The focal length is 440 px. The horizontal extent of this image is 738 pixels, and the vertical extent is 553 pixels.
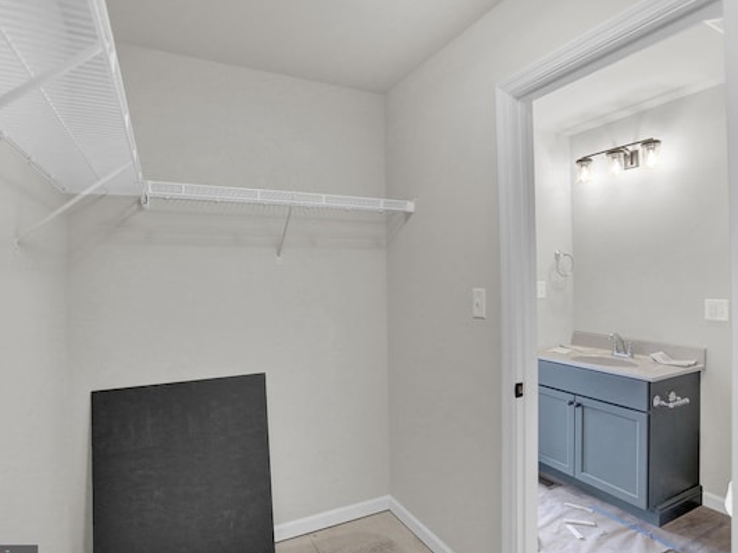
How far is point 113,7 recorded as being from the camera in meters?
1.77

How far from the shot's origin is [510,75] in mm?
1686

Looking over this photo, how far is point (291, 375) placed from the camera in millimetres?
2382

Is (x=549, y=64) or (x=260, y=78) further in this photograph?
(x=260, y=78)

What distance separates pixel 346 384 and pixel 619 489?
170 cm

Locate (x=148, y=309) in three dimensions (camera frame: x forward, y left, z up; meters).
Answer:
(2.10, 1.02, -0.15)

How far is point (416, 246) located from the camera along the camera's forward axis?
2.33 meters

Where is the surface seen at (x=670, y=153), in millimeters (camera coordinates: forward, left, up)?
(2784, -1940, 791)

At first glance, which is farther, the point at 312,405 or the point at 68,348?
the point at 312,405

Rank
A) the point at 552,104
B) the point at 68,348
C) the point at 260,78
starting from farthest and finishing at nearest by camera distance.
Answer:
the point at 552,104 > the point at 260,78 > the point at 68,348

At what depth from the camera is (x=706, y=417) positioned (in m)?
2.58

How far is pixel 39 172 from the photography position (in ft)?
4.89

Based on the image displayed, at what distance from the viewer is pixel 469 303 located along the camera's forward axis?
1962mm

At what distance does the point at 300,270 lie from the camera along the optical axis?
2.40m

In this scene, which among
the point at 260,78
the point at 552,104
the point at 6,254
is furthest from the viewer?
the point at 552,104

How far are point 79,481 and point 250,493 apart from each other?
730mm

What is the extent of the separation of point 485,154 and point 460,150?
0.59ft

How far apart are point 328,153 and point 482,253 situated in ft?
3.61

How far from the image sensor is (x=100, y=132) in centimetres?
117

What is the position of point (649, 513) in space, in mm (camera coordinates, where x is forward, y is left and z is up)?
(2400, -1564, -1318)

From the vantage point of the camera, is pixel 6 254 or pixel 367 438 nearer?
pixel 6 254

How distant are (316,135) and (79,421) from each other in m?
1.77

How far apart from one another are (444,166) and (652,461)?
199cm
